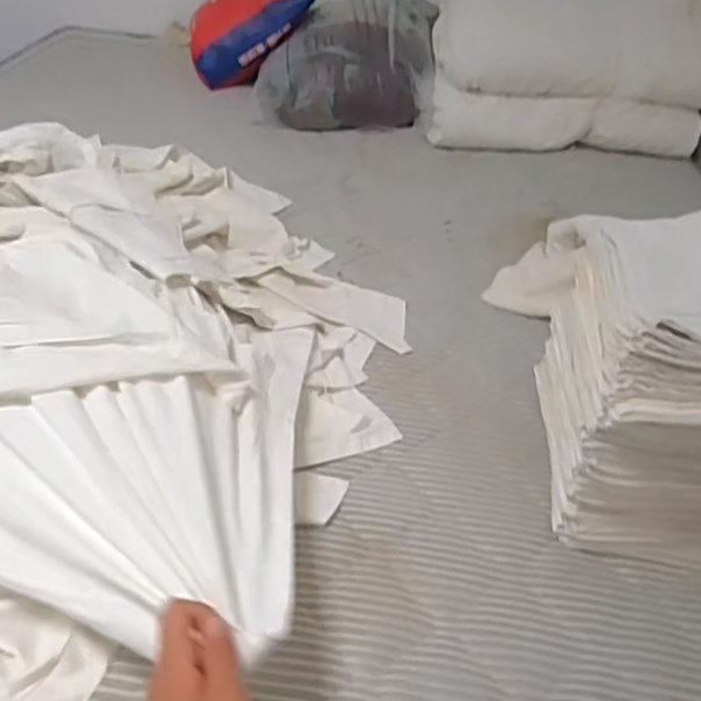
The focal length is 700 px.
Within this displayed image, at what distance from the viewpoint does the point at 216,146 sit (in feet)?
5.015

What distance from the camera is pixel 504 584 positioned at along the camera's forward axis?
28.59 inches

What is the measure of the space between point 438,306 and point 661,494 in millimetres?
504

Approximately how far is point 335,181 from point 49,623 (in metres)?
1.052

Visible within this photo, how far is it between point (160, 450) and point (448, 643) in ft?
1.076

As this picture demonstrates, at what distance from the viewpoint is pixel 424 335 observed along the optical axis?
1.060 m

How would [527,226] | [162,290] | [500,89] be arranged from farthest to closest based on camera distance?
1. [500,89]
2. [527,226]
3. [162,290]

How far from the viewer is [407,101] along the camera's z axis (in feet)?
5.175

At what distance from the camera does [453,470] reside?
0.868m

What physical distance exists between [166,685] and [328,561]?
276 millimetres

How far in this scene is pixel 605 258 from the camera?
0.783m

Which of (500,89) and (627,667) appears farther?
(500,89)

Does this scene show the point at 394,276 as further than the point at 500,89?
No

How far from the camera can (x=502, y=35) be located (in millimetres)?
1436

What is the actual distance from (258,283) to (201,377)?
368mm

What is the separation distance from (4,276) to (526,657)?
0.687m

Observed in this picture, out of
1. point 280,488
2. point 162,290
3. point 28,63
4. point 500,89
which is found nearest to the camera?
point 280,488

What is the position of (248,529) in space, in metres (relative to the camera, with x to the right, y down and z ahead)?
(-0.092, 0.162, 0.637)

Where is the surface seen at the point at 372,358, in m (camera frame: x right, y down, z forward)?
(0.032, 0.011, 1.012)

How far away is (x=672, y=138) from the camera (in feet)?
4.874

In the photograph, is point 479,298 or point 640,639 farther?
point 479,298

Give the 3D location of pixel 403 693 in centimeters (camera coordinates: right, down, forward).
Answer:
(4.7, 30.2, 61.4)

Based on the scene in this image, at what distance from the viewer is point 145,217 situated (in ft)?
3.394
